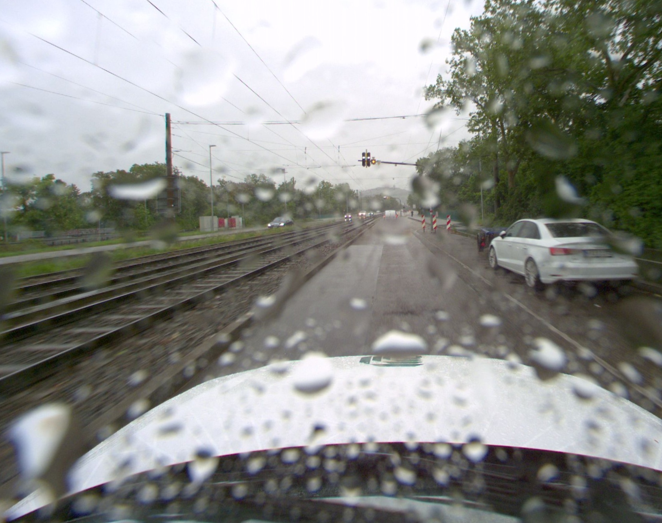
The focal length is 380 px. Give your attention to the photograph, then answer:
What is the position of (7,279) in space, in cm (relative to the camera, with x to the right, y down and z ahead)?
(-781, 32, 1078)

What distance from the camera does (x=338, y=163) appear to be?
3066cm

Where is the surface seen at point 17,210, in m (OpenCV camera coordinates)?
(-33.18, -5.82, 46.08)

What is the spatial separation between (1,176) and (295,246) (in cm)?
3927

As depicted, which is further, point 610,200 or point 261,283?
point 610,200

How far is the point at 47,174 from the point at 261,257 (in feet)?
138

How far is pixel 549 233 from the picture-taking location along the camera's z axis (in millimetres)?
6656

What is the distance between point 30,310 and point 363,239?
15.3 metres

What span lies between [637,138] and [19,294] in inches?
830

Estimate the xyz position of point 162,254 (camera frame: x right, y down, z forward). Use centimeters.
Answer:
(-662, -41, 1662)

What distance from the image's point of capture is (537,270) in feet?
22.1

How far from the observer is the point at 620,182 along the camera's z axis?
40.7 ft

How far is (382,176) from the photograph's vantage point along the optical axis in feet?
100

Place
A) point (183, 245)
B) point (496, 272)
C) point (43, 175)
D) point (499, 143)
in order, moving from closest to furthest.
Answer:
point (496, 272) < point (183, 245) < point (499, 143) < point (43, 175)

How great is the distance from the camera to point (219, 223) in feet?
146

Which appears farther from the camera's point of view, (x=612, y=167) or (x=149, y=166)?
(x=149, y=166)

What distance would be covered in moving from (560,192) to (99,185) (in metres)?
58.9

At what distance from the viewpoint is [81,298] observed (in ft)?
25.6

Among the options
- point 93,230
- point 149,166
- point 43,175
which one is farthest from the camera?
point 149,166

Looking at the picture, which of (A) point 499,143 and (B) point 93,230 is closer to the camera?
(A) point 499,143

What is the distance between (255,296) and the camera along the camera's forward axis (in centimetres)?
706

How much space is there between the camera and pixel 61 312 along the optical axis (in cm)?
718

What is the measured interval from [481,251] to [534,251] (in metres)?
6.69
